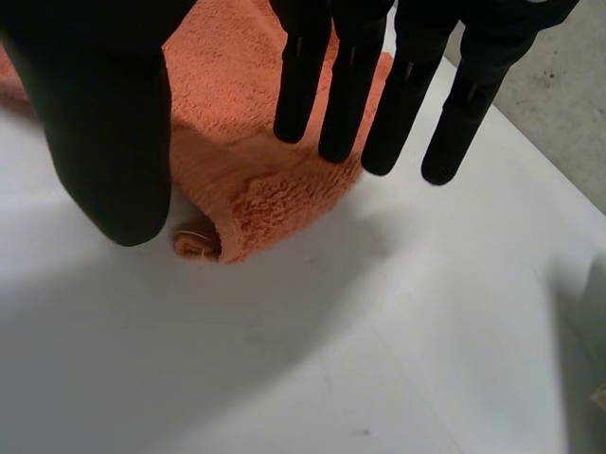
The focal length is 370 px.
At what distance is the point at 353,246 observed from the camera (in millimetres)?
173

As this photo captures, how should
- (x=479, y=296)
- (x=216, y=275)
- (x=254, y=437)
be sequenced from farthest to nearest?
(x=479, y=296)
(x=216, y=275)
(x=254, y=437)

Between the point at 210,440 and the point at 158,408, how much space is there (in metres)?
0.016

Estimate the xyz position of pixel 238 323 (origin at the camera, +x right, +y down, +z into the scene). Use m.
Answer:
(-0.020, 0.032, 0.120)

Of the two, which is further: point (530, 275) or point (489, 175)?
point (489, 175)

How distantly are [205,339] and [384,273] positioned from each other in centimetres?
9.2

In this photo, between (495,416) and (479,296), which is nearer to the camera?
(495,416)

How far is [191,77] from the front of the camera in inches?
7.25

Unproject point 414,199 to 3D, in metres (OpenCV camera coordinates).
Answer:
(0.071, -0.015, 0.233)

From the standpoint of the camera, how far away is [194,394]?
0.333 ft

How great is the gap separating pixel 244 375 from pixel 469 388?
10.1cm

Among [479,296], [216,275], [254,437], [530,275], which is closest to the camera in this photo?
[254,437]

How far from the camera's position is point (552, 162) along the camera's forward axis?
550 millimetres

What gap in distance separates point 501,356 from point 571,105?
50.2 cm

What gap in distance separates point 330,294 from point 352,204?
0.202ft

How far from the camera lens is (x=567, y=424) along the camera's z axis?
0.174m

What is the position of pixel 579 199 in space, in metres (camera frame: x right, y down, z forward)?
(0.373, -0.033, 0.493)

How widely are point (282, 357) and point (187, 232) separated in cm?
5.3

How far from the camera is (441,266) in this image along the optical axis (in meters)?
0.202

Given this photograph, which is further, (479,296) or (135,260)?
(479,296)

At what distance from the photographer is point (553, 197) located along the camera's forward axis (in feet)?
1.386

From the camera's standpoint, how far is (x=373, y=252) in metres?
0.179

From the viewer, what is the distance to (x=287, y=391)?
0.115m
